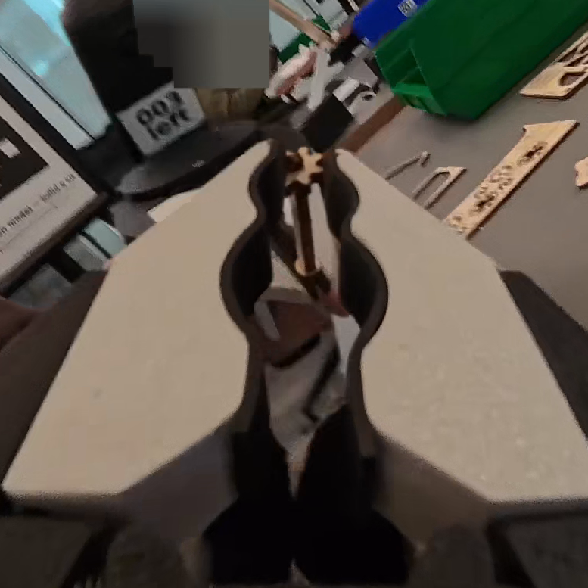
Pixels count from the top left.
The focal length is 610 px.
From the camera, how far is point (x=367, y=172)? 119 millimeters
What distance is point (x=418, y=142) from the camera at? 676 millimeters
Find the distance between point (x=73, y=186) and the camera. 809 millimeters
What's farther from the viewpoint: point (x=416, y=432) or point (x=422, y=273)? point (x=422, y=273)
